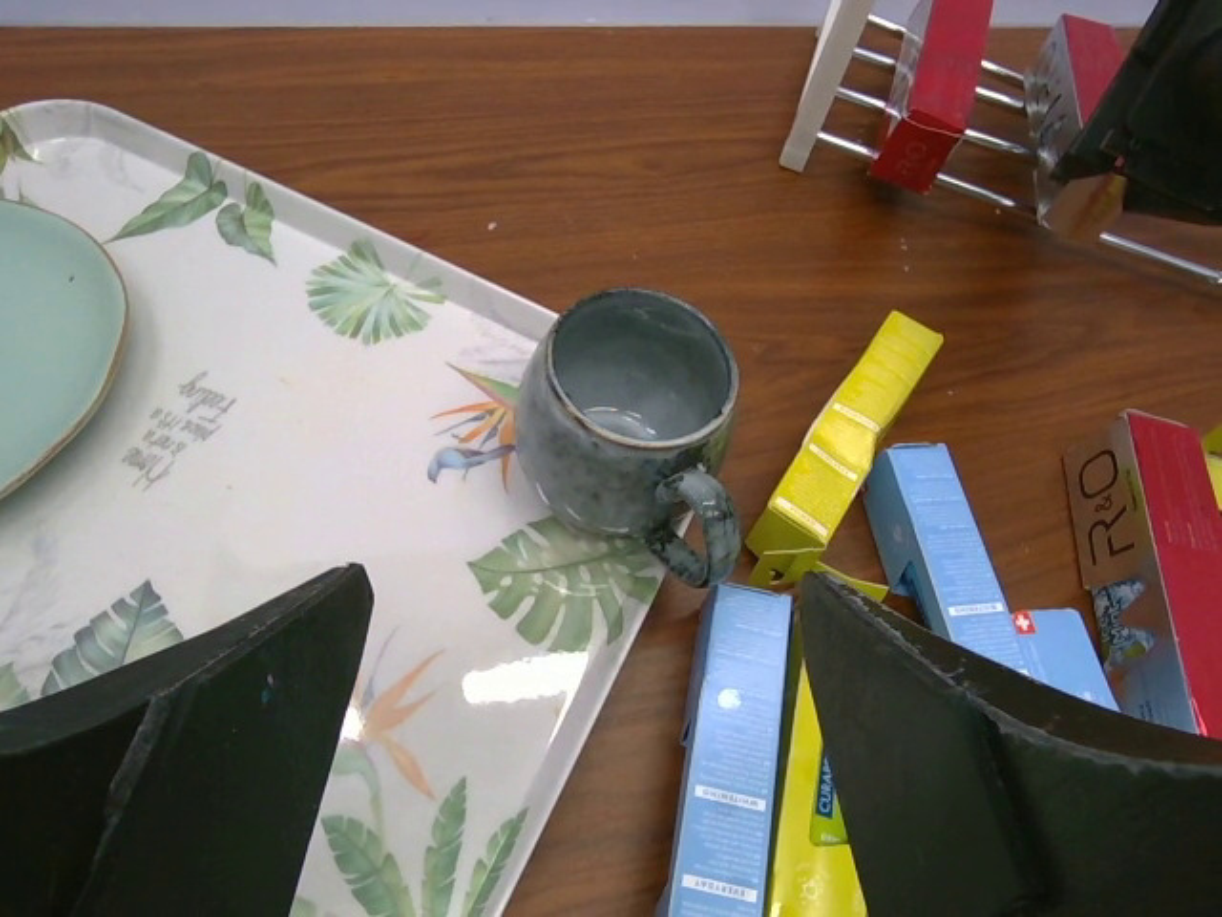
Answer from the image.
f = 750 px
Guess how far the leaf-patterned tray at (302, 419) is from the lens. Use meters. 0.360 meters.
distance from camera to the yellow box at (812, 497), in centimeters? 33.8 centimeters.
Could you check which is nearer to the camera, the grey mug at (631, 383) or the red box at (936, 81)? The grey mug.
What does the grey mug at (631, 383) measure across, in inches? 3.5 inches.
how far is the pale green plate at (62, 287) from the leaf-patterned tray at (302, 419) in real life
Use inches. 5.4 inches.
